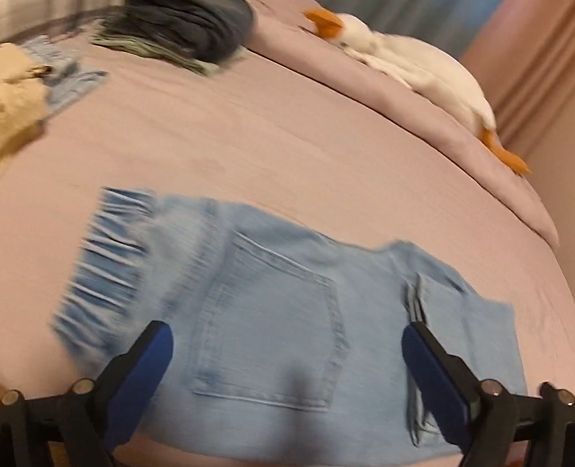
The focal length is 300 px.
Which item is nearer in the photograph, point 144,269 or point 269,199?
point 144,269

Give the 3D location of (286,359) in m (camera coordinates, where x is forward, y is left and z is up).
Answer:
(0.190, 0.001, -0.084)

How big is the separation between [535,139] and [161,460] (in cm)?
203.0

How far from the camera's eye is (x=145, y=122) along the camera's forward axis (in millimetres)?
298

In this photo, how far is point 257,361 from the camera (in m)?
0.18

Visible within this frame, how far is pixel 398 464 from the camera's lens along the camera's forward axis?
0.17m

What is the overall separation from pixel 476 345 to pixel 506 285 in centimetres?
23.0

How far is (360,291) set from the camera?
0.26 meters

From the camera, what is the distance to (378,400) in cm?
19.6

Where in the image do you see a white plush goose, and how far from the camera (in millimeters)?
[412, 61], 756 millimeters

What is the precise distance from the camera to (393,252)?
11.94 inches

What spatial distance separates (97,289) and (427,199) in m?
0.48

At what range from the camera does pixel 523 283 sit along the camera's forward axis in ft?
1.53

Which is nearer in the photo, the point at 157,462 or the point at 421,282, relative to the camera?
the point at 157,462

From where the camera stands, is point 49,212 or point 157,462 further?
point 49,212

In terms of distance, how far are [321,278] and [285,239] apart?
0.146ft

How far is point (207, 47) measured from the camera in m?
0.41

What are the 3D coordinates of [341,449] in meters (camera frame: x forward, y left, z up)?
(0.163, -0.037, -0.146)
